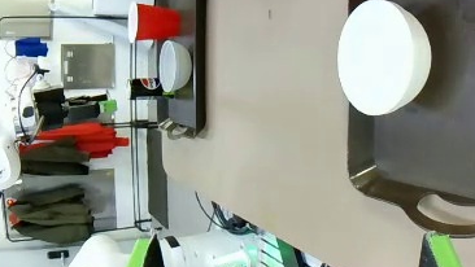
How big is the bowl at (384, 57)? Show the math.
Actual span ~ 10.7 cm
Edges: (384, 0), (384, 114)
Apparent span = 114 - 0 = 114 px
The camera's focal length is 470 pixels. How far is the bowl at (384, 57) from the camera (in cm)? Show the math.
Depth = focal length * actual span / apparent span = 470 * 10.7 / 114 = 44.1 cm
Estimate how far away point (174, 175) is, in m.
1.194
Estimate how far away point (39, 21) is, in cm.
403.8
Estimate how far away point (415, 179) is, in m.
0.477
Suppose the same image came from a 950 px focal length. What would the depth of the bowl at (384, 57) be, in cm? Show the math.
Depth = focal length * actual span / apparent span = 950 * 10.7 / 114 = 89.2 cm
